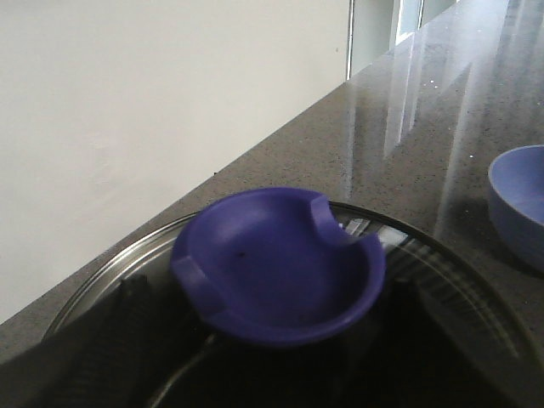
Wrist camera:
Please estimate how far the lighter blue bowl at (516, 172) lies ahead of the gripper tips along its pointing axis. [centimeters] 27.9 cm
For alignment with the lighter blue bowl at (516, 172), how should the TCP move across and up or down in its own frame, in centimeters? Right by 23.5 cm and down by 5.5 cm
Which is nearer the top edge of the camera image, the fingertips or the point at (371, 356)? The fingertips
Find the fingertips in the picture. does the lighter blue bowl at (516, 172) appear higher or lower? Higher
